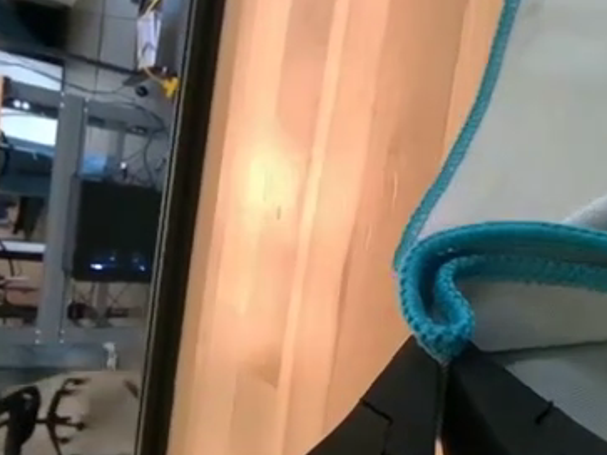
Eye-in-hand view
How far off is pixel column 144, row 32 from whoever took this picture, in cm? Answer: About 320.0 cm from the camera.
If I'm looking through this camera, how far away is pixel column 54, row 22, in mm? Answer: Approximately 3523 mm.
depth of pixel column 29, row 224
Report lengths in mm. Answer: 2993 mm.
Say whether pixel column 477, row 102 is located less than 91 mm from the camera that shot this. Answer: no
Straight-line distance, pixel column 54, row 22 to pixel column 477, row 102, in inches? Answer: 151.2 in
